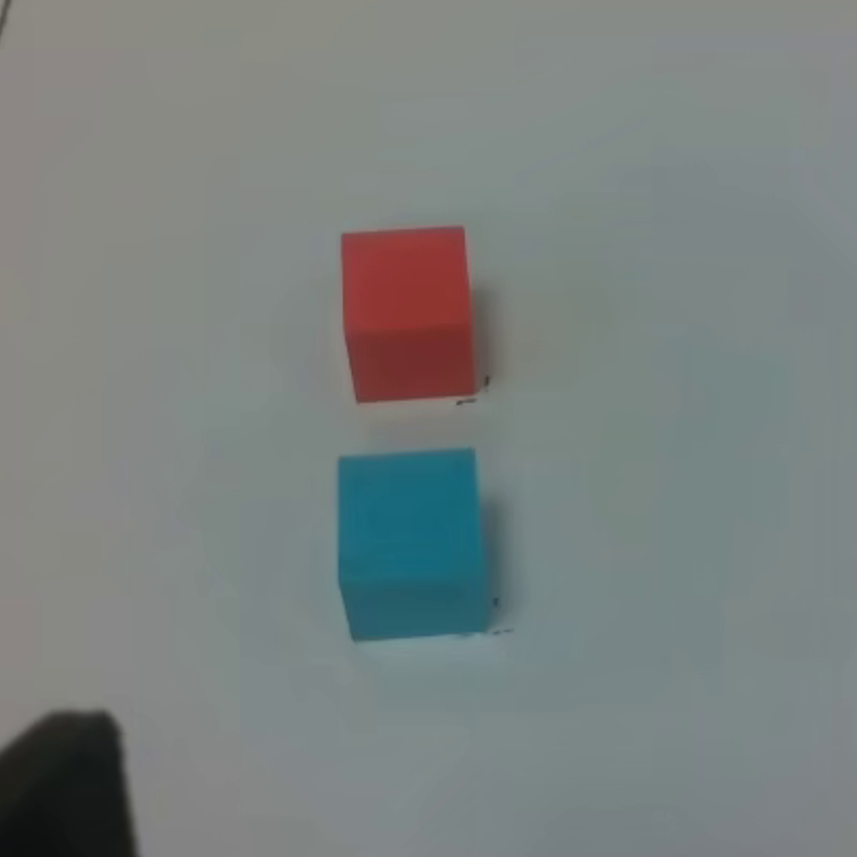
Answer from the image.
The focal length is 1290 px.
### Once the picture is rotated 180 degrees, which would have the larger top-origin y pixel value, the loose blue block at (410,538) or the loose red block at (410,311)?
the loose red block

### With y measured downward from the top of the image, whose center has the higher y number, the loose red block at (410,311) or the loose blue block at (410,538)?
the loose blue block

